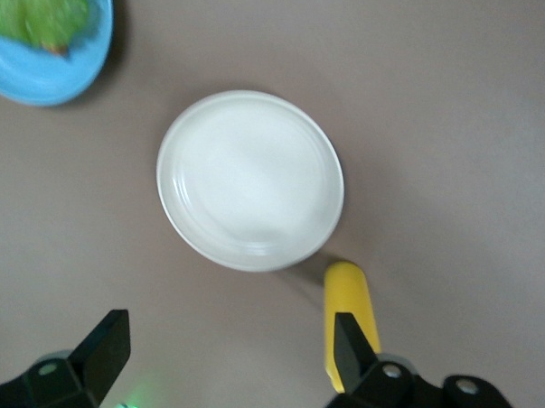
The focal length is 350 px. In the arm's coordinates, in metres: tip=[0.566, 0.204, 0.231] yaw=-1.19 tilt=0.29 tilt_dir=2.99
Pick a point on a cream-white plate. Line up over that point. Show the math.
Cream-white plate: pixel (250, 184)
Going straight down, the gripper lands at: (277, 172)
Error right in the picture ≈ -0.029 m
Error up in the picture ≈ -0.015 m
Picture right, in the arm's axes = (cos(yaw), sin(yaw)) = (cos(-1.19), sin(-1.19)) = (0.372, -0.928)
Picture up, in the arm's axes = (-sin(yaw), cos(yaw)) = (0.928, 0.372)
Move = error right · picture right + error up · picture up = -0.029 · (0.372, -0.928) + (-0.015) · (0.928, 0.372) = (-0.025, 0.021) m
Target = tip + move = (0.566, 0.204) + (-0.025, 0.021) = (0.541, 0.225) m
Distance to move = √((-0.025)² + 0.021²) = 0.033 m
Lined up before moving (within 0.02 m)? 0.033 ≥ 0.02, so no
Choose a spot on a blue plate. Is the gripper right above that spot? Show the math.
Blue plate: pixel (32, 76)
Going straight down, the gripper lands at: (277, 172)
Error right in the picture ≈ -0.270 m
Error up in the picture ≈ 0.101 m
Picture right, in the arm's axes = (cos(yaw), sin(yaw)) = (cos(-1.19), sin(-1.19)) = (0.372, -0.928)
Picture up, in the arm's axes = (-sin(yaw), cos(yaw)) = (0.928, 0.372)
Move = error right · picture right + error up · picture up = -0.270 · (0.372, -0.928) + 0.101 · (0.928, 0.372) = (-0.007, 0.288) m
Target = tip + move = (0.566, 0.204) + (-0.007, 0.288) = (0.559, 0.492) m
Distance to move = √((-0.007)² + 0.288²) = 0.288 m
Lined up (within 0.02 m)? 0.288 ≥ 0.02, so no
